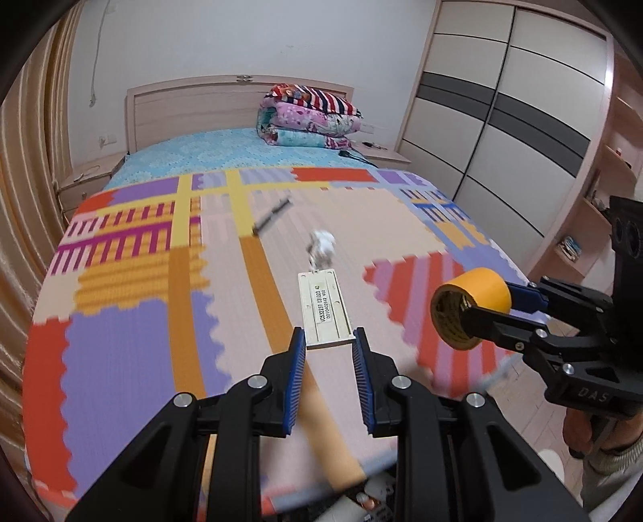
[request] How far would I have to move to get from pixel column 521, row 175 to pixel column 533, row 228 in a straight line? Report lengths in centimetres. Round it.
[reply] 38 cm.
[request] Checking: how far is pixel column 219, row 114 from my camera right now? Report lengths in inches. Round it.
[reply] 56 in.
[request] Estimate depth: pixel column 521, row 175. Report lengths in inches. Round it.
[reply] 48 in.
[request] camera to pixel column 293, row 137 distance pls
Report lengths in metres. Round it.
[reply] 1.39 m.
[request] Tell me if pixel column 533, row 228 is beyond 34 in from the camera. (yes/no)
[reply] Yes.
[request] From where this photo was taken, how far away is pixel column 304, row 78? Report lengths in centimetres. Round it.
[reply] 146 cm.
